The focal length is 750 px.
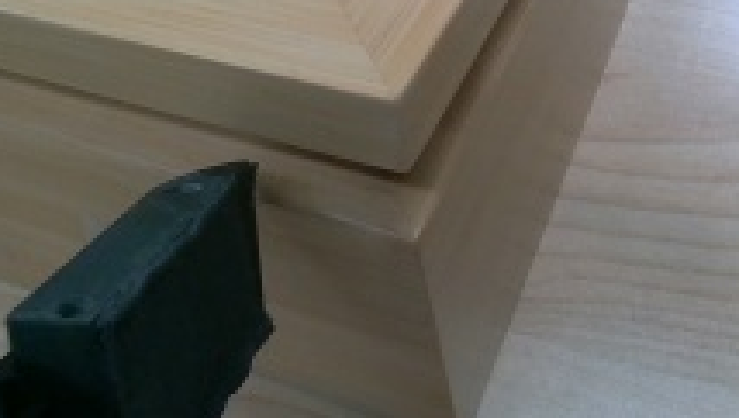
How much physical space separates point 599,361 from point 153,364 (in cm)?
11.1

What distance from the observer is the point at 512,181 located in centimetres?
13.0

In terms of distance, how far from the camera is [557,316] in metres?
0.165

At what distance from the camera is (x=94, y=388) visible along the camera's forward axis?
67 millimetres

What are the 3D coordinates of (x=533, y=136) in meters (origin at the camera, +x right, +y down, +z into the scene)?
(0.031, -0.014, 0.139)

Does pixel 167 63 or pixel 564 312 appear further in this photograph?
pixel 564 312

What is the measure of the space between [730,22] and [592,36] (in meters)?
0.063

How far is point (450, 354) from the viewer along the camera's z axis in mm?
127

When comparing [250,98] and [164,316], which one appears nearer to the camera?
[164,316]

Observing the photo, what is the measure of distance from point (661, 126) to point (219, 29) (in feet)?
0.435

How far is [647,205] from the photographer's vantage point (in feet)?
0.582

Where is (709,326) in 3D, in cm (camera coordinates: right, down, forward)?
(7.4, 2.6, 15.7)

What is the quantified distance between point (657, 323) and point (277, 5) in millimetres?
115

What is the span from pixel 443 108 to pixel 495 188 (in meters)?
0.033

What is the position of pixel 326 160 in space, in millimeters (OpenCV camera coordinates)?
(-5, -6, 96)

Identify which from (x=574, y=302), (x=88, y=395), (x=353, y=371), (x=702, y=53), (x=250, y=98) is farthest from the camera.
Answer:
(x=702, y=53)

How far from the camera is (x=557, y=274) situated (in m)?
0.171

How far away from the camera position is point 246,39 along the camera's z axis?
0.322 ft

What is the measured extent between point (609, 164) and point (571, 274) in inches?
1.36

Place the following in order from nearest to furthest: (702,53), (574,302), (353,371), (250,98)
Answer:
(250,98)
(353,371)
(574,302)
(702,53)

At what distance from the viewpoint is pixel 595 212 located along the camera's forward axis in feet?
0.588

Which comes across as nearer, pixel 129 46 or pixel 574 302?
pixel 129 46

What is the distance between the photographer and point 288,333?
14.5 centimetres
